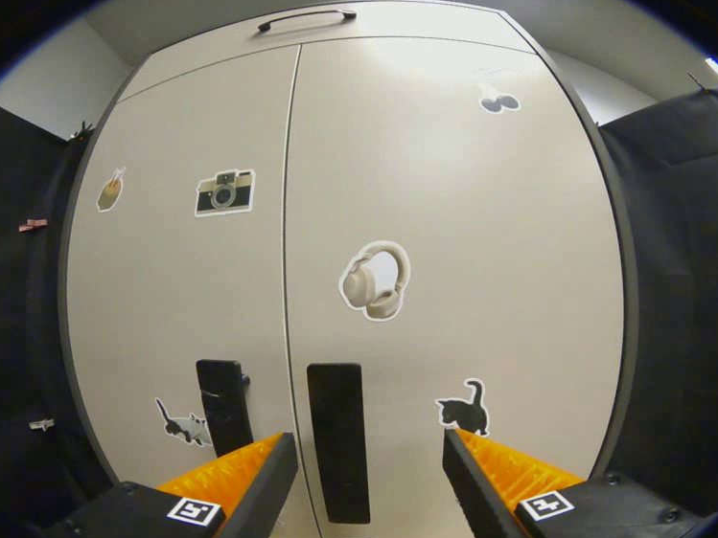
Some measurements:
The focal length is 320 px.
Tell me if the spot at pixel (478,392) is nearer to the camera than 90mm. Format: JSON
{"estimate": false}
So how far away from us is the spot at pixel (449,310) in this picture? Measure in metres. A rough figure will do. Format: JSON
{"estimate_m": 0.18}
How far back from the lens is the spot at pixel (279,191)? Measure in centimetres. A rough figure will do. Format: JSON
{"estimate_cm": 21}
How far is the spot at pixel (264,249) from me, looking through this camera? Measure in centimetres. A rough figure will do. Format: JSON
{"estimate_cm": 20}
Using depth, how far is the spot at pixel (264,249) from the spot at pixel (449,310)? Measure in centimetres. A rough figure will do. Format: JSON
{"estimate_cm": 13}
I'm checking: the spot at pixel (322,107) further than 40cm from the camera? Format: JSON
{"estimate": false}
